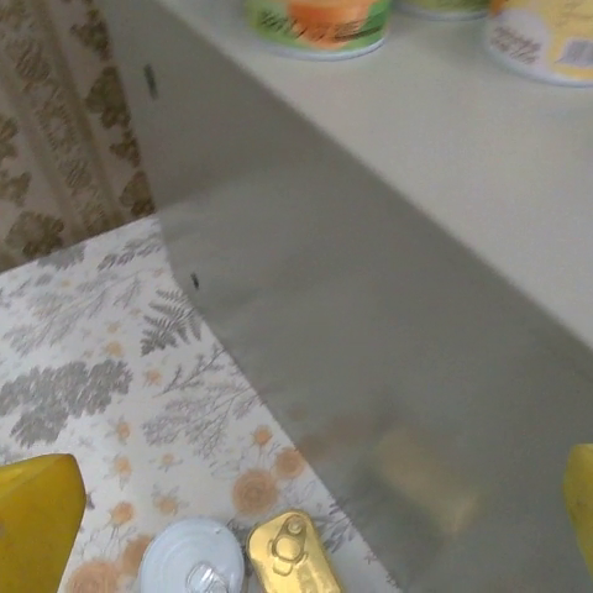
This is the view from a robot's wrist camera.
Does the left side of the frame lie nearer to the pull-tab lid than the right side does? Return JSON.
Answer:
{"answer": "yes"}
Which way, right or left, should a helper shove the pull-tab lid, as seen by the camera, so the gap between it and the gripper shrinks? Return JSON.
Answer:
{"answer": "right"}
